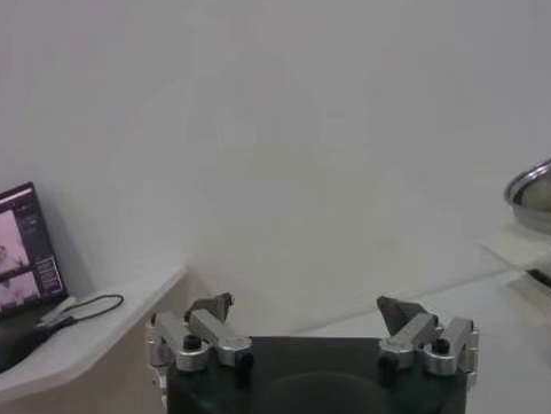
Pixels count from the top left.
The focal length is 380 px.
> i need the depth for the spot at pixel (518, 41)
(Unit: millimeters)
584 mm or so.
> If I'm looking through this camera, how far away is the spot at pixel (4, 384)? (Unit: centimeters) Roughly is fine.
46 cm or so.
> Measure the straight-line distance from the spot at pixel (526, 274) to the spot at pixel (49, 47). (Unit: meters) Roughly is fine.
Around 0.85 m.
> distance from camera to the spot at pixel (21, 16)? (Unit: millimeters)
Looks like 721 mm.
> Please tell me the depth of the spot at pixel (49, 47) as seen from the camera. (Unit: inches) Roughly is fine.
Somewhere near 29 in.
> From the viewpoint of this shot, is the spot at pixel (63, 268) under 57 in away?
yes
